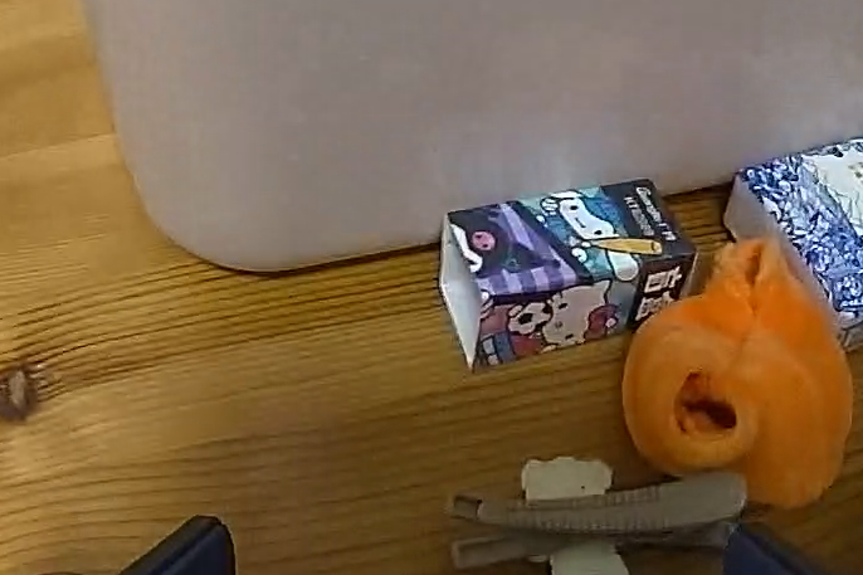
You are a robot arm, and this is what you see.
<question>Sweeping sideways from the photo's centre, which direction gets you to the edge without ever passing the cartoon-printed small box at pixel x=565, y=273, left or right? Answer in JSON.</question>
<answer>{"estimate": "left"}</answer>
<question>If we cropped this photo down to only its left half, would the grey hair clip still be in it? Answer in JSON.</question>
<answer>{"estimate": "no"}</answer>
